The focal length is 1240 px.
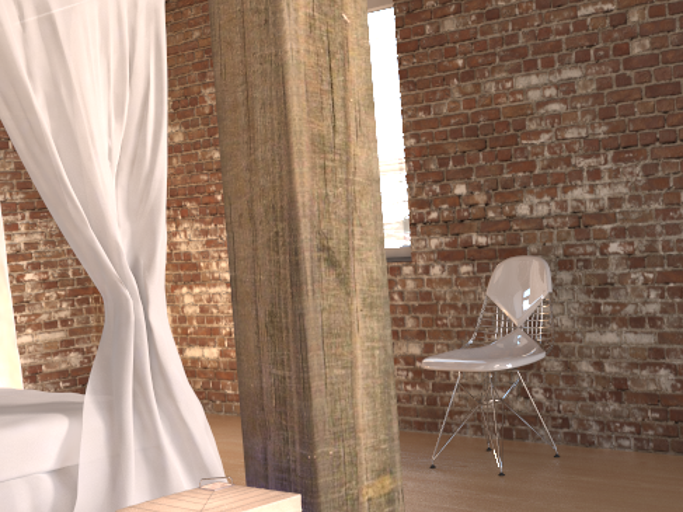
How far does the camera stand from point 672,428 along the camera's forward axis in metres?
5.26

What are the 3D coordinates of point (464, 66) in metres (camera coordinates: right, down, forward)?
(0.60, -0.92, 5.97)

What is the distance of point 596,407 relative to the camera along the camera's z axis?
555 cm

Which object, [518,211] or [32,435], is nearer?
[32,435]

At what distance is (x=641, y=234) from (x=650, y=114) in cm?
52

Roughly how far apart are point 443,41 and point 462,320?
1.38 meters

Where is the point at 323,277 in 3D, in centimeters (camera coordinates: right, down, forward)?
(-4, 5, 299)

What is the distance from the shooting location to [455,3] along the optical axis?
5.98 m

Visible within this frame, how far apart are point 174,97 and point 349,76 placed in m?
4.78

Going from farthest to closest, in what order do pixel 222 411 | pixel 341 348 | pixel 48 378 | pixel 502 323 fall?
pixel 48 378
pixel 222 411
pixel 502 323
pixel 341 348

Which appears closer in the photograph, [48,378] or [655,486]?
[655,486]

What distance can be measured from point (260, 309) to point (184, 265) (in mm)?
4752

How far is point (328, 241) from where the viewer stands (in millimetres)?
3004

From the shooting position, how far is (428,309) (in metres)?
6.27

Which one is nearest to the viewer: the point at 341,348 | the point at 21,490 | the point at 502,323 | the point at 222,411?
the point at 341,348

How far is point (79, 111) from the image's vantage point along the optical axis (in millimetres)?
4484

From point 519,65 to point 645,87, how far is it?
706 mm

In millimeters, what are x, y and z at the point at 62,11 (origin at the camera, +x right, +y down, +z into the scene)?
(-983, -861, 4445)

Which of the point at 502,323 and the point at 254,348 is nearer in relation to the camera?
the point at 254,348

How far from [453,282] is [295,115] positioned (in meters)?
3.29

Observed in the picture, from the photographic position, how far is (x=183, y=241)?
7754 millimetres

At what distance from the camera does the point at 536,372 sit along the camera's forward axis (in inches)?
228

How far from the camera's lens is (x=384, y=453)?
311 centimetres
